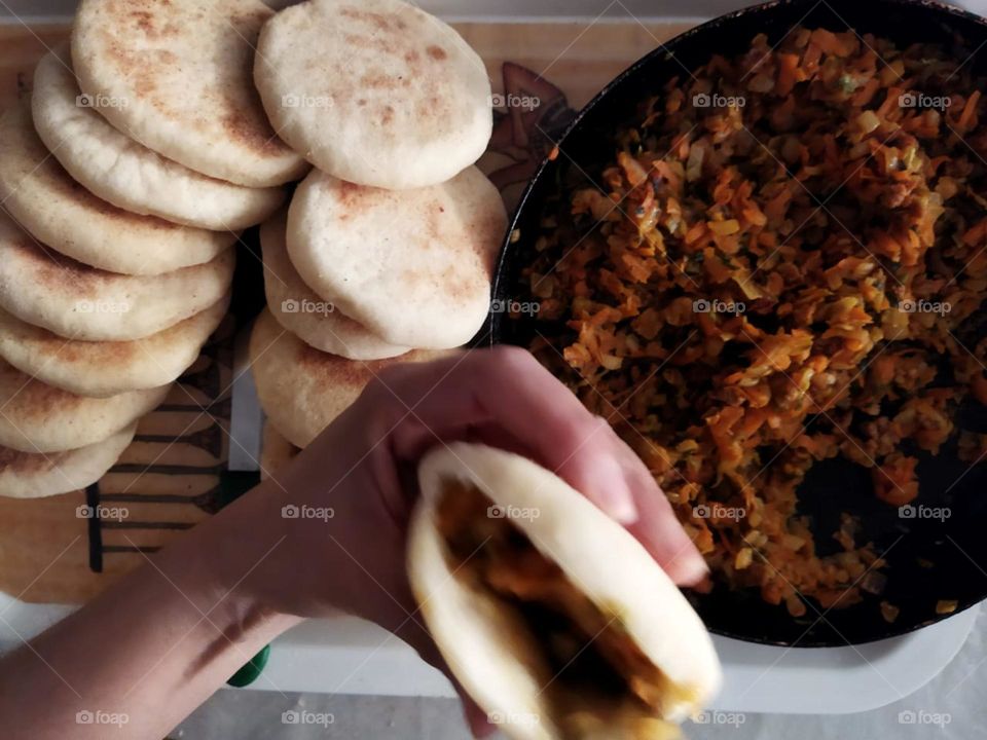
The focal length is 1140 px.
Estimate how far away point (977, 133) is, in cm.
49.7
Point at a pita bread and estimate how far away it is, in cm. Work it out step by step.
Pixel: (134, 161)
Opposite edges: (31, 100), (245, 227)
Apparent size = sqrt((245 - 31)**2 + (227 - 100)**2) = 249 px
True size ~ 10.5 cm
Depth = focal length * true size / apparent size = 1140 * 10.5 / 249 = 48.1 cm
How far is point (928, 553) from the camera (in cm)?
52.2
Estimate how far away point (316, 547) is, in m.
0.466
